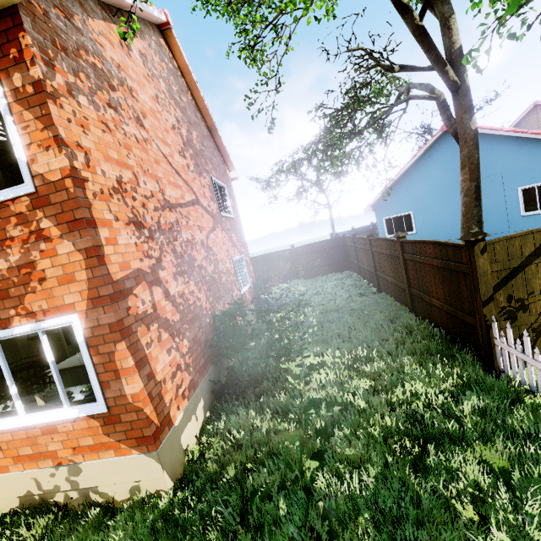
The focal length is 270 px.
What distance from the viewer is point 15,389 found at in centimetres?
385

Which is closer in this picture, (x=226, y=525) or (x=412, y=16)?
(x=226, y=525)

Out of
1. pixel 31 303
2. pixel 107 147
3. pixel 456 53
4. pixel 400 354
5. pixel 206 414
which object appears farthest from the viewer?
pixel 456 53

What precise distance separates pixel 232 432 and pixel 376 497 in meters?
2.49

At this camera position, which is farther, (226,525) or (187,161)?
(187,161)

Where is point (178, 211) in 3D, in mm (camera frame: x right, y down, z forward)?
(-2099, -1345, 6191)

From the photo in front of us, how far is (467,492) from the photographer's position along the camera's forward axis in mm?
2893

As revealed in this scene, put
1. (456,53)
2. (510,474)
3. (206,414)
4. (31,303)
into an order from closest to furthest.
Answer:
(510,474)
(31,303)
(206,414)
(456,53)

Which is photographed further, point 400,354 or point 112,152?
point 400,354

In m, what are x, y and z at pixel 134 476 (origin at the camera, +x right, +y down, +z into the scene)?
(-1.91, 2.90, 3.80)

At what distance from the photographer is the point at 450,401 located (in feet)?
13.8

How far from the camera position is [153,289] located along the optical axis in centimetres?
450

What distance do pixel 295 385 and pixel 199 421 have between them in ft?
6.50

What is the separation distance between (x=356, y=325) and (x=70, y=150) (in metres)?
7.49

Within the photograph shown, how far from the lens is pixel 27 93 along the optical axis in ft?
10.5

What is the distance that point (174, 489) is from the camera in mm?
3896

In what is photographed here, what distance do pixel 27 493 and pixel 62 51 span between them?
632 cm

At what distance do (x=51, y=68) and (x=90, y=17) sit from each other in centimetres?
196

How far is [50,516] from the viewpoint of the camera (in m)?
3.78

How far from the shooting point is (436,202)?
16.0m

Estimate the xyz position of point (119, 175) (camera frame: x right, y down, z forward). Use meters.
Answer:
(-2.38, -1.50, 4.27)

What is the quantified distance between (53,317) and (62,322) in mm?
151

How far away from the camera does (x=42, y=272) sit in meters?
3.51
